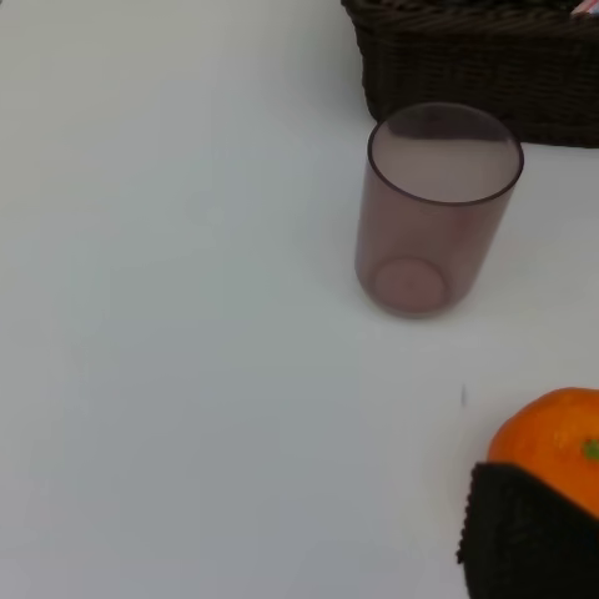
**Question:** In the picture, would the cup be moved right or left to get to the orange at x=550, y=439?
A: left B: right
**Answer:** B

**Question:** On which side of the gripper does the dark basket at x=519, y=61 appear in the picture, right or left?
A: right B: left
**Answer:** A

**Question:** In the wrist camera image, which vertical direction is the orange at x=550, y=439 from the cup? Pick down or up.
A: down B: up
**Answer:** A

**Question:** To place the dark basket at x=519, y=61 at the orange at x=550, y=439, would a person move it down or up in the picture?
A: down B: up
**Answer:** A

